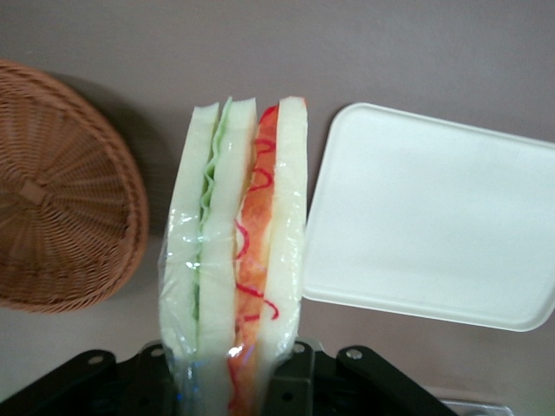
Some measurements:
depth to the basket @ (61, 225) (centimeters): 41.0
the sandwich @ (236, 260) z-depth (centimeters): 12.2
distant one of the tray @ (434, 217), the point at (93, 398): tray @ (434, 217)
the point at (498, 379) vs the point at (108, 290) closest: point at (108, 290)
distant one of the point at (150, 274), the point at (525, 31): point at (150, 274)
